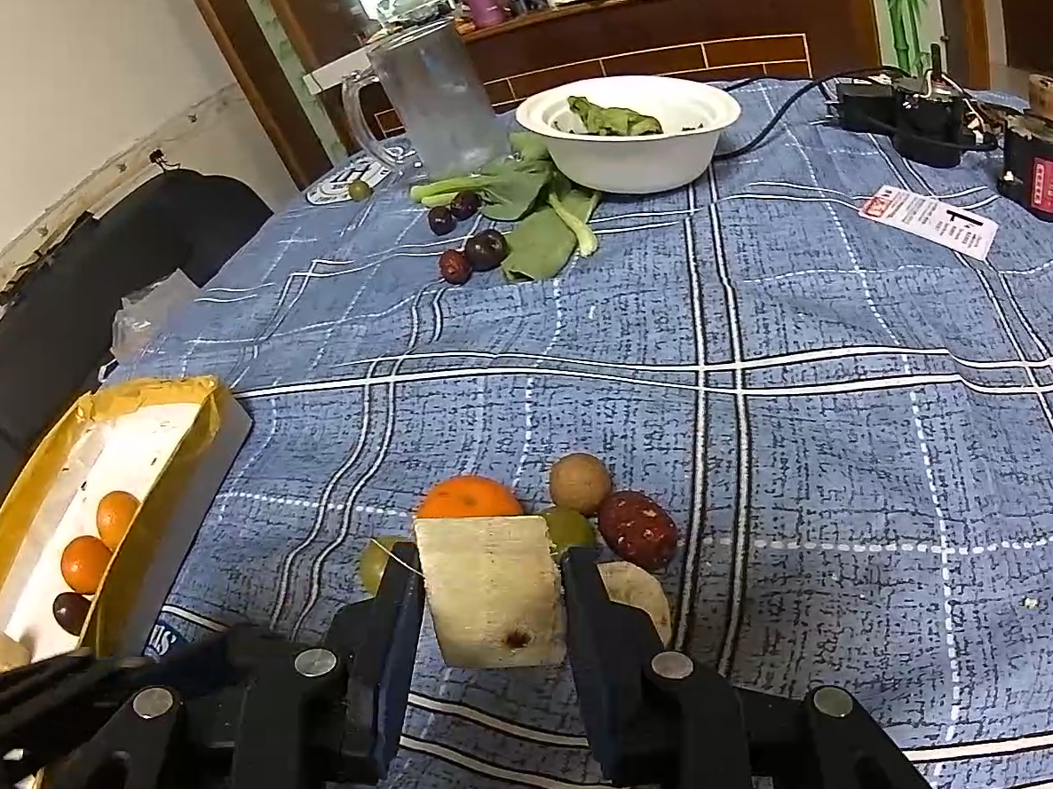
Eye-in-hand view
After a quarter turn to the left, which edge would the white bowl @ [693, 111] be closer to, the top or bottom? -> top
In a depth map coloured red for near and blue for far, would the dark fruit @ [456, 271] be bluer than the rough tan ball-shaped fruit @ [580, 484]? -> yes
